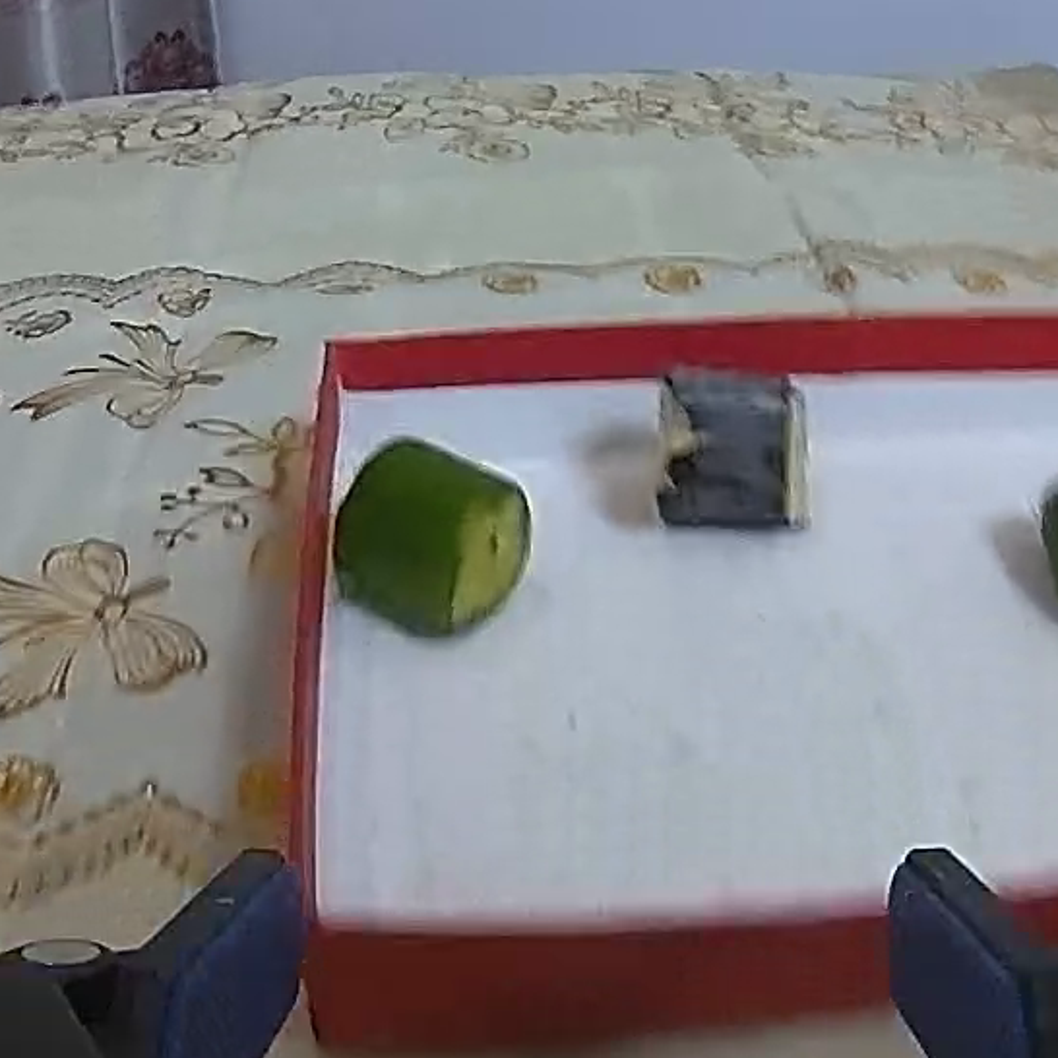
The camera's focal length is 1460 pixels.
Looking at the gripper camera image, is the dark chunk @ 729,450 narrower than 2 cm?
no
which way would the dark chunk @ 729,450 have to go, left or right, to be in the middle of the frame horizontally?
left
